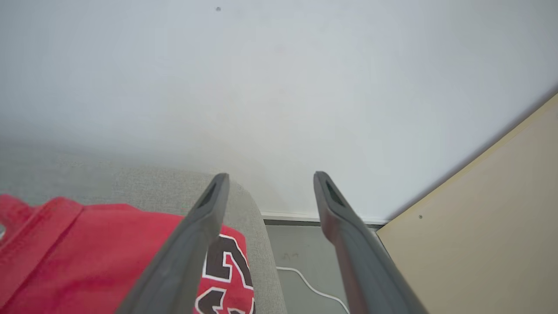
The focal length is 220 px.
**At what distance from the camera does the spot at 368,187 appear, in m?**
Approx. 0.639 m

**the spot at 493,42 further than 0.2 m from cam**
Yes

**Estimate depth: the spot at 306,73. (Unit: m)**
Approx. 0.377 m

**Quick one: how much further out is the spot at 501,108 than the spot at 429,38, in m?**
Approx. 0.164 m

